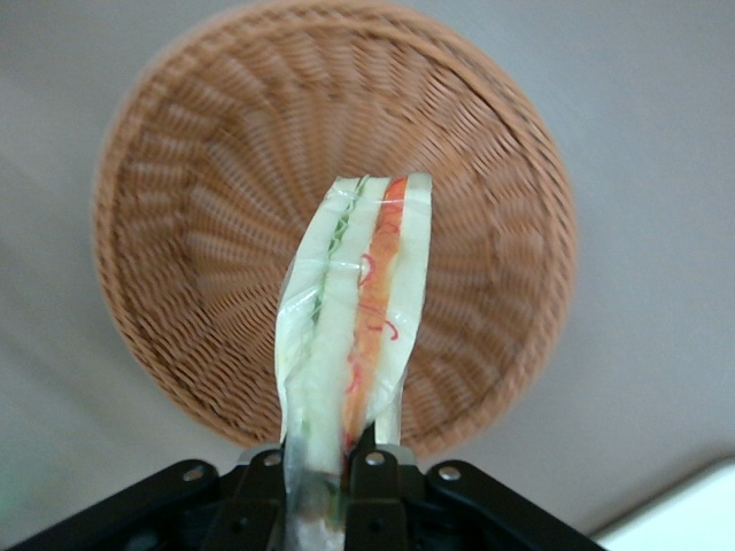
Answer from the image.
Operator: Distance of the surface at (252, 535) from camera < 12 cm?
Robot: Yes
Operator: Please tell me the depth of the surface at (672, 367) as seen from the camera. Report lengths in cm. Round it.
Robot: 32 cm or so.
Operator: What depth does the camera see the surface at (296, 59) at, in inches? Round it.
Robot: It's roughly 10 in from the lens.
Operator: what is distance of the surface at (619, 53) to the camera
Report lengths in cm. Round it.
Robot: Approximately 26 cm.
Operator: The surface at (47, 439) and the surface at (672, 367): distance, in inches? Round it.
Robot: That's roughly 21 in.
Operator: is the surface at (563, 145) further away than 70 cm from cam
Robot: No
